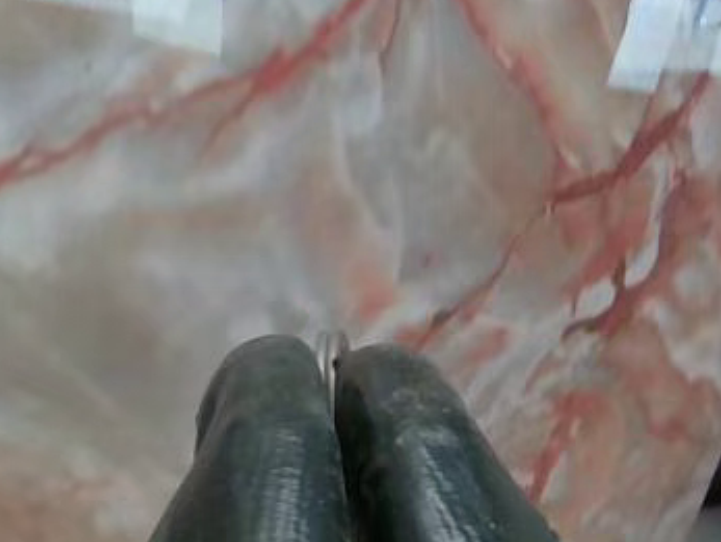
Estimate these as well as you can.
Looking through the camera, the point at x=512, y=422 is about 471 mm away.
Between the point at x=468, y=268 and the point at x=412, y=511, the one more in the foreground is the point at x=412, y=511.
Between the point at x=624, y=501 and the point at x=283, y=320, the distance is 322 mm.
The extra depth of the point at x=624, y=501 over the point at x=283, y=320 is 207 mm.
Seen from the camera, of the point at x=678, y=244 and the point at x=368, y=160 the further one is the point at x=678, y=244.
The direct distance between the point at x=412, y=511 and the point at x=368, y=160 works out to 297 mm.
From the point at x=468, y=268 to the point at x=678, y=244 it is 149 mm.
